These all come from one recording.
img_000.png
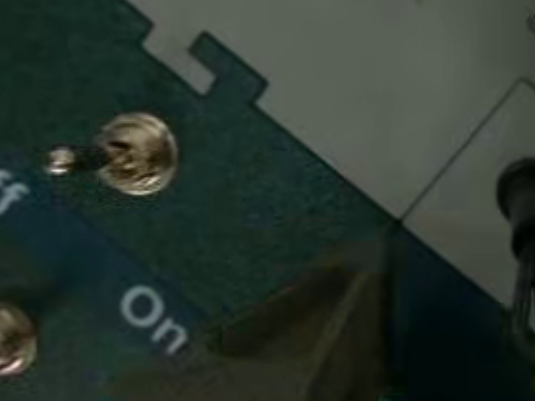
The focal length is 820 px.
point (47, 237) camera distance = 184 mm
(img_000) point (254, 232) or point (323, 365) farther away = Point (254, 232)
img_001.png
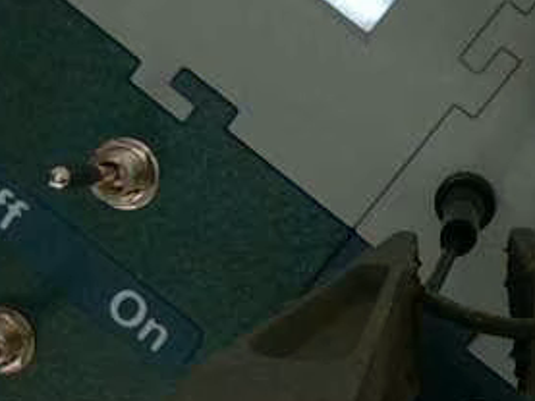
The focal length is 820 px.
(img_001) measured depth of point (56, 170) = 199 mm
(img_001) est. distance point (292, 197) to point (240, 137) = 18 mm
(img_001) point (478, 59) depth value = 173 mm
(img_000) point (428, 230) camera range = 161 mm
